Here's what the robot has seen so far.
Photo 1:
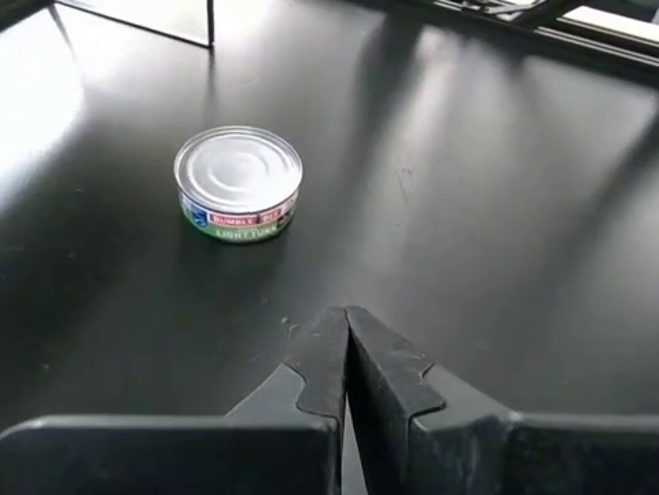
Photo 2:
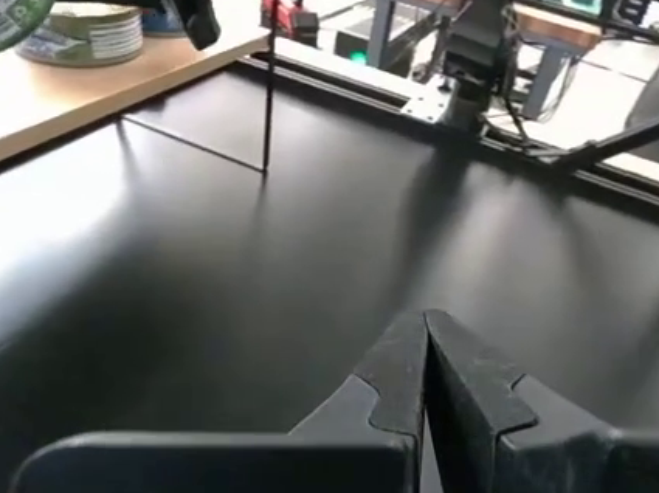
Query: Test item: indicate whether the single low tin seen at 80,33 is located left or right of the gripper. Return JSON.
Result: {"answer": "left"}
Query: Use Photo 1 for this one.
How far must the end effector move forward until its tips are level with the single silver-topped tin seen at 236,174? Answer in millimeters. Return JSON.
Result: {"answer_mm": 202}
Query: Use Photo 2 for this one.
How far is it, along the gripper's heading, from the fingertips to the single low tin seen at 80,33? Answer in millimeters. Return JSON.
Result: {"answer_mm": 250}
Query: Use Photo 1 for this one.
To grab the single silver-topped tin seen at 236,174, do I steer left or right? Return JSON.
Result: {"answer": "left"}
